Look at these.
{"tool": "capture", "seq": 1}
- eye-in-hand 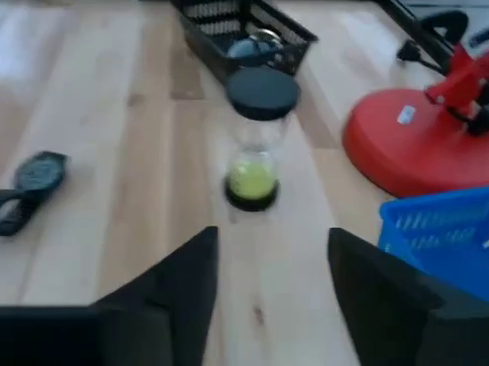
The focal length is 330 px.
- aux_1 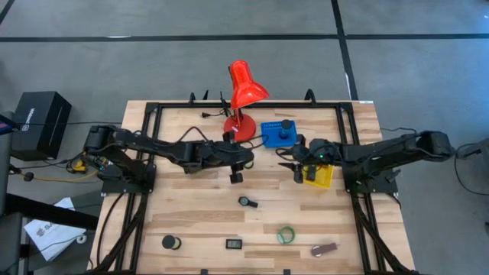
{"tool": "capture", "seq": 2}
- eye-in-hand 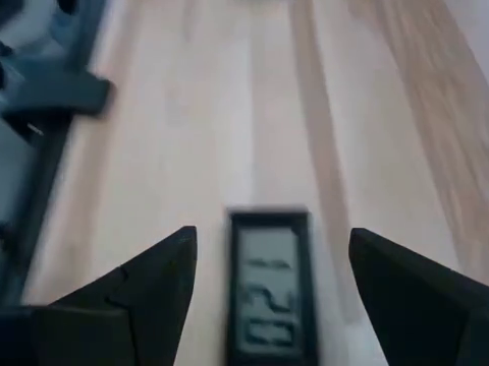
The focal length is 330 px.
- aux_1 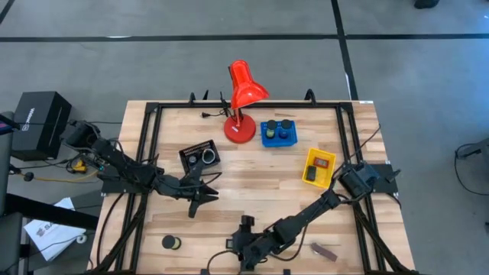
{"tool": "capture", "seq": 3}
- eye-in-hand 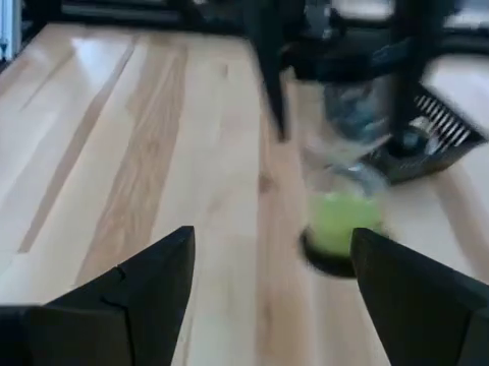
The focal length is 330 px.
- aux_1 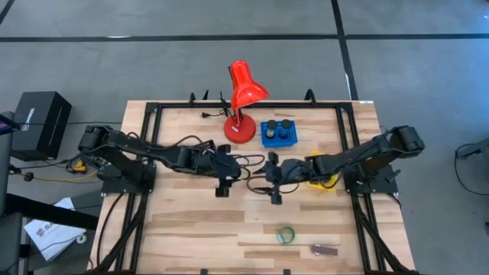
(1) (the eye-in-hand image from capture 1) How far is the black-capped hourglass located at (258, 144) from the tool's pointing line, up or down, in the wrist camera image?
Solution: 0.3 cm up
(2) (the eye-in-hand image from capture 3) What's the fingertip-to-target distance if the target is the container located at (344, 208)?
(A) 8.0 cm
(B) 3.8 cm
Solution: B
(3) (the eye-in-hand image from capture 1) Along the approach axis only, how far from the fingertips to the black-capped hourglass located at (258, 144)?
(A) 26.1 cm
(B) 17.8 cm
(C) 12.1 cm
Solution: C
